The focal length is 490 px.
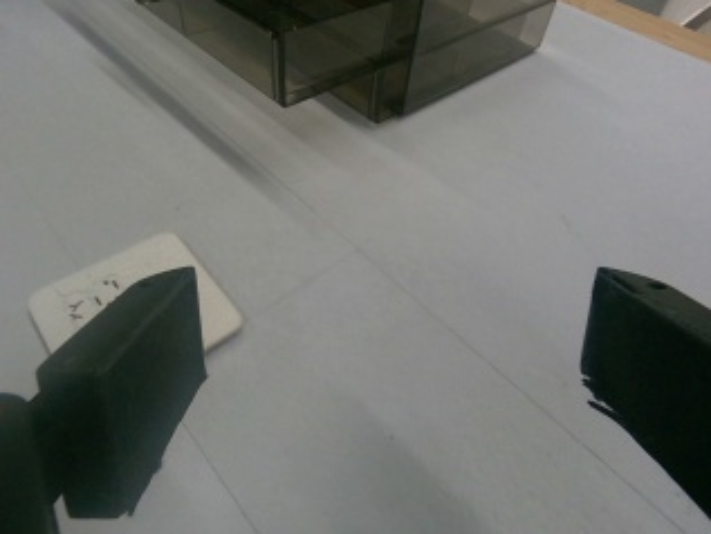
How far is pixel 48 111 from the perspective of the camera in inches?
9.93

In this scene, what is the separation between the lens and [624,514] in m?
0.149

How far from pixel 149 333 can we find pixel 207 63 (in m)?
0.260

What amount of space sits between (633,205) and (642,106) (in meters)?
0.094

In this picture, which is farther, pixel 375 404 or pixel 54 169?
pixel 54 169

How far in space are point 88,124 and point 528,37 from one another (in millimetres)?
260

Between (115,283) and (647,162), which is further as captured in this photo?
(647,162)

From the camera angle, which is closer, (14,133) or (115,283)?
(115,283)

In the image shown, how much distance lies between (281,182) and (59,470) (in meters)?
0.175

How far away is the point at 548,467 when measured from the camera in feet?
0.511

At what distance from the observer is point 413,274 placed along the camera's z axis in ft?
0.654

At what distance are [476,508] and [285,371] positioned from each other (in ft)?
0.243

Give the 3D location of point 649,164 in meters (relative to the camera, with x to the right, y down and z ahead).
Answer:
(0.154, -0.054, 0.256)

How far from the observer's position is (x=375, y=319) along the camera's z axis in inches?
7.27

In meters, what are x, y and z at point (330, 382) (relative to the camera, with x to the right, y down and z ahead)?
(-0.009, 0.040, 0.168)

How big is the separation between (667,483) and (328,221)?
15.4cm

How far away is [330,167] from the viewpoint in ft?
0.780

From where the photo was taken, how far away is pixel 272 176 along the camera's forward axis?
0.230m

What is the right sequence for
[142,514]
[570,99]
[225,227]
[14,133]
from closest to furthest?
[142,514] < [225,227] < [14,133] < [570,99]

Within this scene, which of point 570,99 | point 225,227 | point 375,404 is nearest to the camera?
point 375,404

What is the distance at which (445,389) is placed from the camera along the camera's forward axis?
6.67 inches

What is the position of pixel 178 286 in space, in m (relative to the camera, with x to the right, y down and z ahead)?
(-0.031, 0.003, 0.086)

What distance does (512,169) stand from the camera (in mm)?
246
